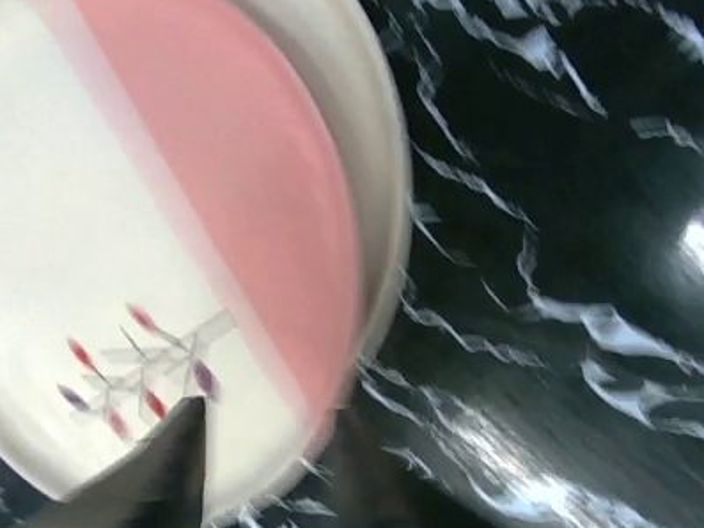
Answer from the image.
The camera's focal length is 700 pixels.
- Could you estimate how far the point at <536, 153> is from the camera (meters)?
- It's 0.214 meters away.
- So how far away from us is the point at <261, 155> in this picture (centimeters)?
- 22.8 centimeters from the camera.
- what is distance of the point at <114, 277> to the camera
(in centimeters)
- It's 25.2 centimeters away.
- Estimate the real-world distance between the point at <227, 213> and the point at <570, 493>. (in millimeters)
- Straight line: 145 millimeters.
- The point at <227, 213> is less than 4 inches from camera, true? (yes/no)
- no
